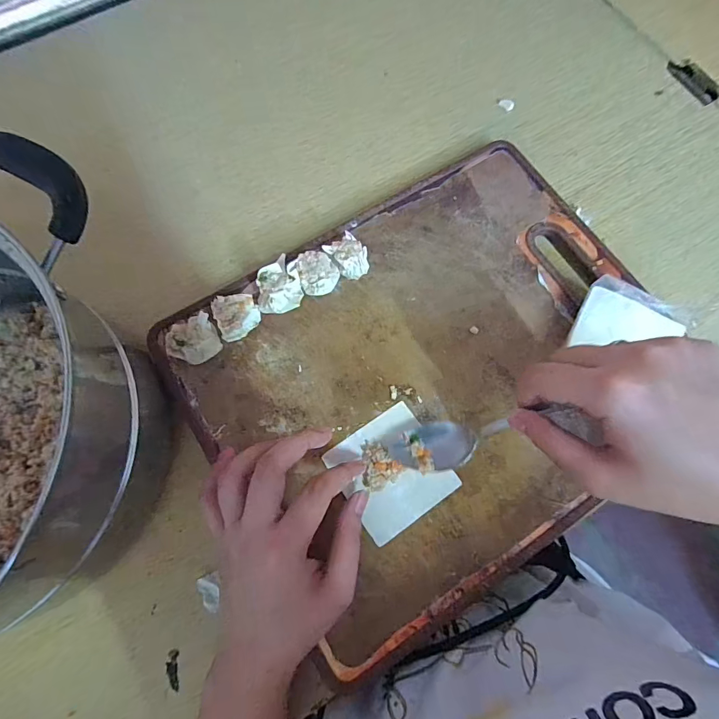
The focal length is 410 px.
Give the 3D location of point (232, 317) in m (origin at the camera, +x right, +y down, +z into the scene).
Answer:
(-0.098, -0.032, 0.313)

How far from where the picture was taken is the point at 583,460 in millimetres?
214

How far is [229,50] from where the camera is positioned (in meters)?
0.429

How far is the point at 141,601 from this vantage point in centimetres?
29.0

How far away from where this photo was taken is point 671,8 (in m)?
0.468

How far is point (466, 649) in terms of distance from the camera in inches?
10.73

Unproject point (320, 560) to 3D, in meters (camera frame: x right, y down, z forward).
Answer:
(-0.025, 0.127, 0.257)

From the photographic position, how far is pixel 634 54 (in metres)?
0.432

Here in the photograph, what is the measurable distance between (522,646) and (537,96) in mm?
488

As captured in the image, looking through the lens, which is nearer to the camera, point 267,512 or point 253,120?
point 267,512

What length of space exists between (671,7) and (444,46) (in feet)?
0.913

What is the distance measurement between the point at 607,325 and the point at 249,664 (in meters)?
0.335

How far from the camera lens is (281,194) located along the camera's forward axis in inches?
15.30

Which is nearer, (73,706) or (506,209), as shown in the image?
(73,706)

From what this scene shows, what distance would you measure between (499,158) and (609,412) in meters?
0.283

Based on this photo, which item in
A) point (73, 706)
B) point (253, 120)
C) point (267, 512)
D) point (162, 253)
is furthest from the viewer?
point (253, 120)

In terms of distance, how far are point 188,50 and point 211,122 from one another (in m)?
0.100

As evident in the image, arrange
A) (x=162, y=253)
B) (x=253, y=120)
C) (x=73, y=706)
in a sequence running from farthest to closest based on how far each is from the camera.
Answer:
(x=253, y=120), (x=162, y=253), (x=73, y=706)

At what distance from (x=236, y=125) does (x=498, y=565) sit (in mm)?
457

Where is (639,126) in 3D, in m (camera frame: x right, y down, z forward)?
(0.283, -0.235, 0.410)

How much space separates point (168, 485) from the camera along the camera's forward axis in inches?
12.11

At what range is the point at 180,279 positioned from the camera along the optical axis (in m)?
0.357

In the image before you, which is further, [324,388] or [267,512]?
[324,388]
